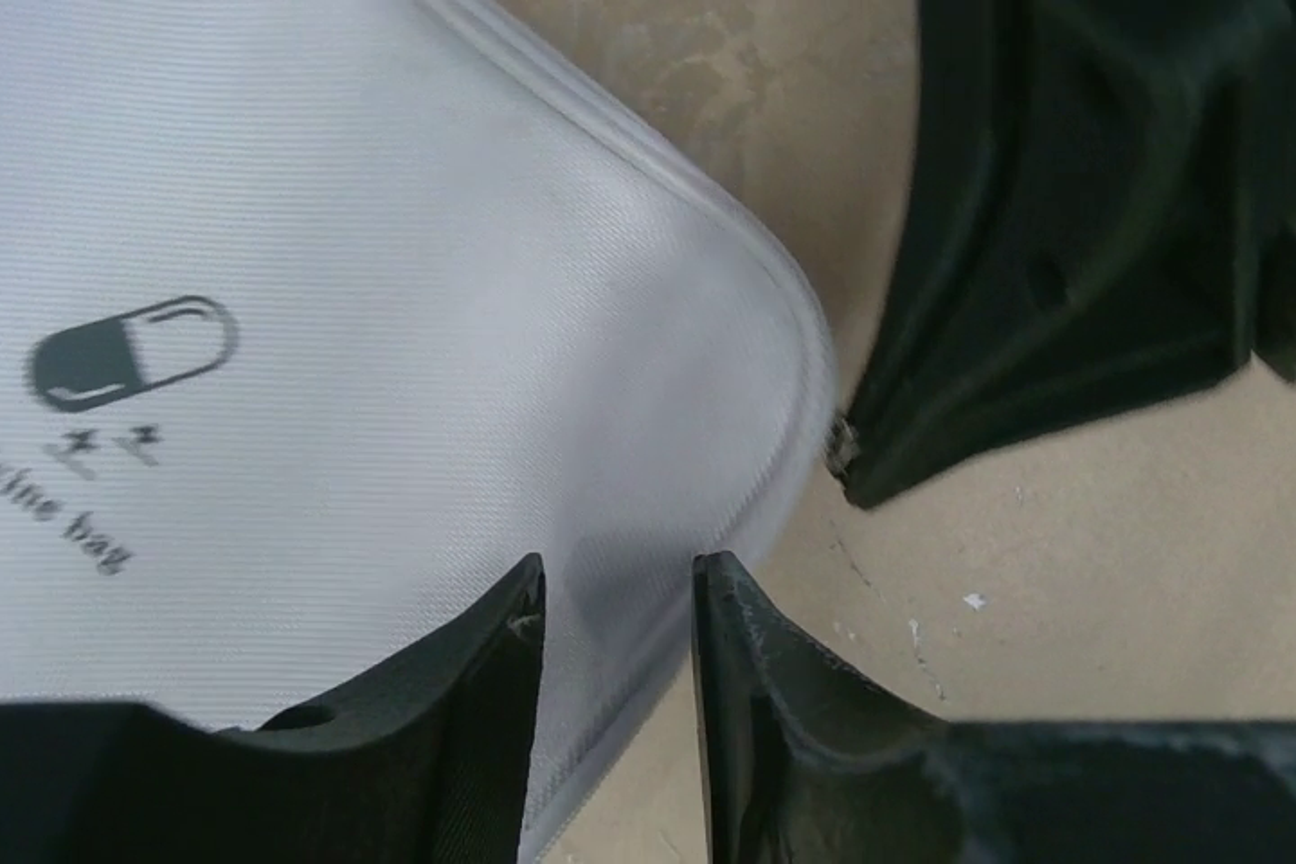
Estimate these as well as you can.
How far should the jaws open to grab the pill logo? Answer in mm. about 16 millimeters
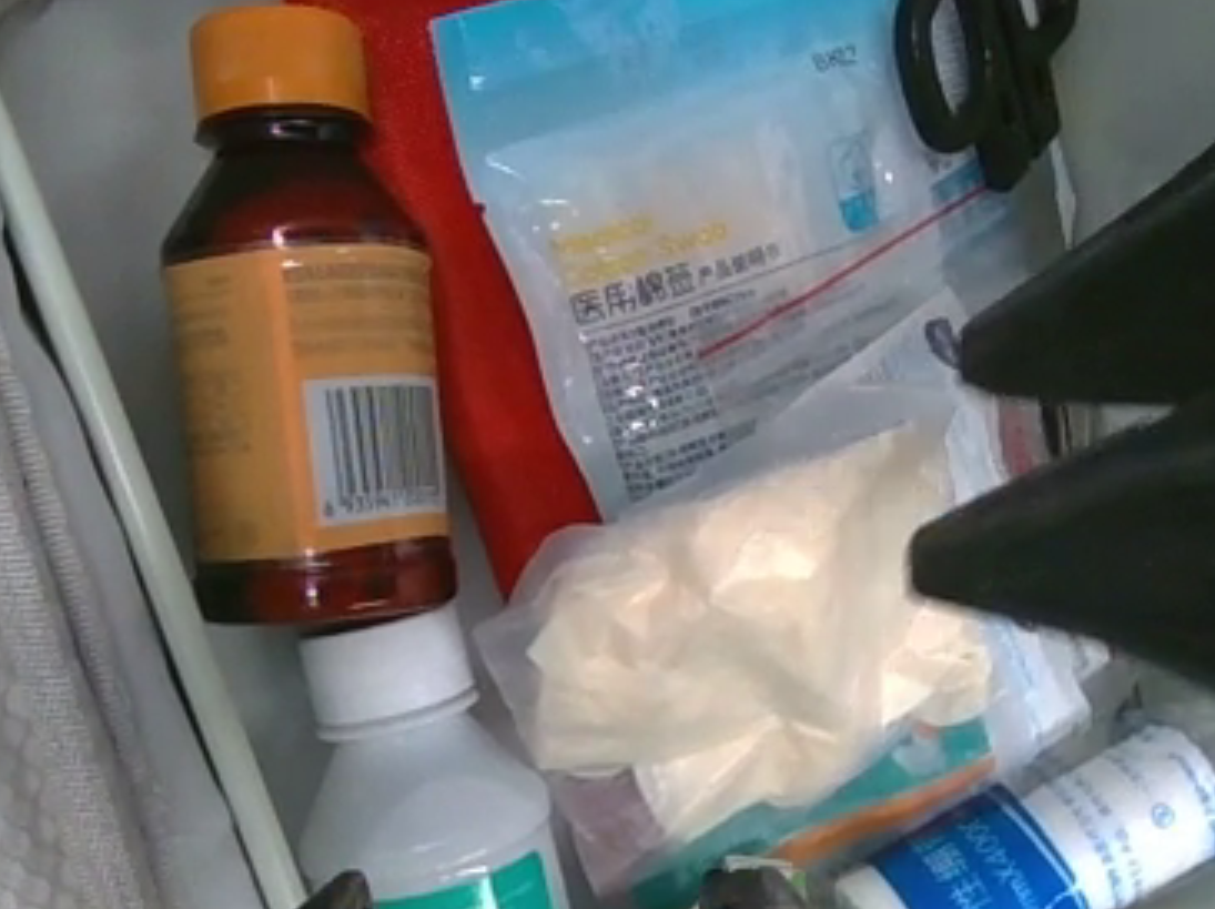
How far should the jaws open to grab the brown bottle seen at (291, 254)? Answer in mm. about 40 millimeters
